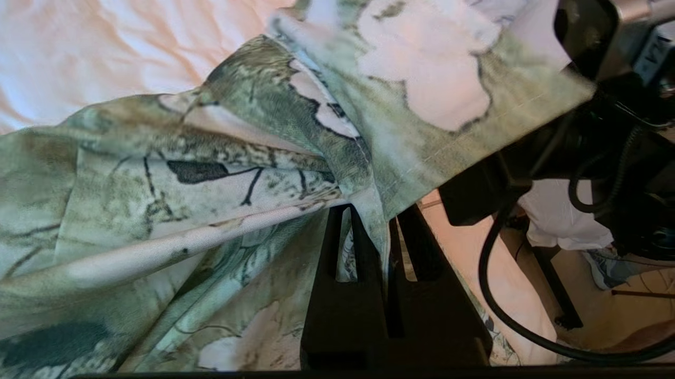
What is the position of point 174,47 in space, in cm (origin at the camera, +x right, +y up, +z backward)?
(-21.6, 19.4, -44.6)

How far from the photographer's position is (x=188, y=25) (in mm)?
465

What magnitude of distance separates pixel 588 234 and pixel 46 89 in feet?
3.976

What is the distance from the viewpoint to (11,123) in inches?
13.77

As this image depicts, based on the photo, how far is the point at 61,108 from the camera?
14.67 inches

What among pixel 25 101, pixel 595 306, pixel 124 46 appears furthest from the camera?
pixel 595 306

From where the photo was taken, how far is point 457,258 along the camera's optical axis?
51.4 cm

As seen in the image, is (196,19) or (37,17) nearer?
(37,17)

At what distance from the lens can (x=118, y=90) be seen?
400 mm

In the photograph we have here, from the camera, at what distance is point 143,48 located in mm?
429

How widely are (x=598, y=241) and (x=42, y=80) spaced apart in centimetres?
127.3

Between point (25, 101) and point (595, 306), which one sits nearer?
point (25, 101)

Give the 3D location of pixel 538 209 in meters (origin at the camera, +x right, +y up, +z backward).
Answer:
(0.603, -0.045, -1.025)

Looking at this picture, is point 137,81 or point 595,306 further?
point 595,306

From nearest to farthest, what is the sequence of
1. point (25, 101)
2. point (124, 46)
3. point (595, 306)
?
point (25, 101), point (124, 46), point (595, 306)

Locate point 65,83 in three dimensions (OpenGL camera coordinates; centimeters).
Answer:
(-30.8, 12.6, -38.1)

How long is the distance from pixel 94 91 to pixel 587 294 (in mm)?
1902

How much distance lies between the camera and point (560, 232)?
1002 millimetres

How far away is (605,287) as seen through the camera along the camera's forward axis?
155.0cm

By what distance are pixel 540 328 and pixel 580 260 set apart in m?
1.328

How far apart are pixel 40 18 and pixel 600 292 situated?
205.8 cm

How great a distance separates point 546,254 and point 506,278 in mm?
1005

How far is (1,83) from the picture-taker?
0.357 metres
